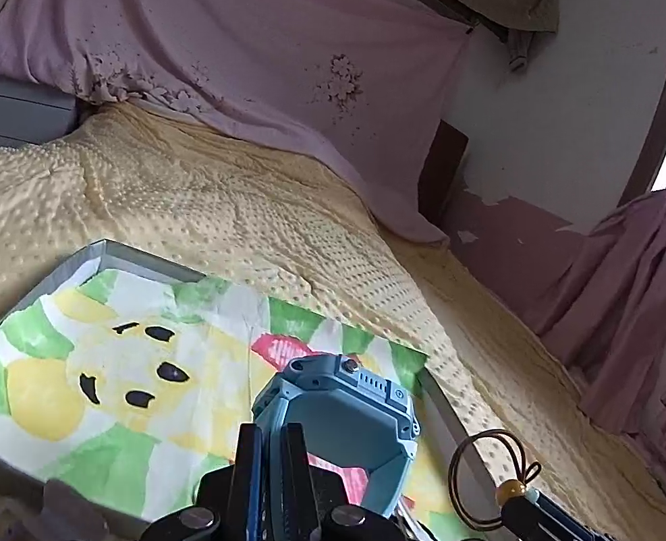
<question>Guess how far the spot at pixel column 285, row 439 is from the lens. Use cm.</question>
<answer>10.4 centimeters.</answer>
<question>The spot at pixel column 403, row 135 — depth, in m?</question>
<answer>Depth: 1.674 meters.</answer>
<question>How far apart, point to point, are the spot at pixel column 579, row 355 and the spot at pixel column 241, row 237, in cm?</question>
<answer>approx 93.4 centimeters</answer>
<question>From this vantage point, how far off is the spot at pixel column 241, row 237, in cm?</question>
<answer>I'd say 61.2 centimeters.</answer>
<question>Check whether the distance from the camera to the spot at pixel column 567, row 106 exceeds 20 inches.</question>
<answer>yes</answer>
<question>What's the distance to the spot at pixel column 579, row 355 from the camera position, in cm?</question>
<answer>97.8 centimeters, roughly.</answer>
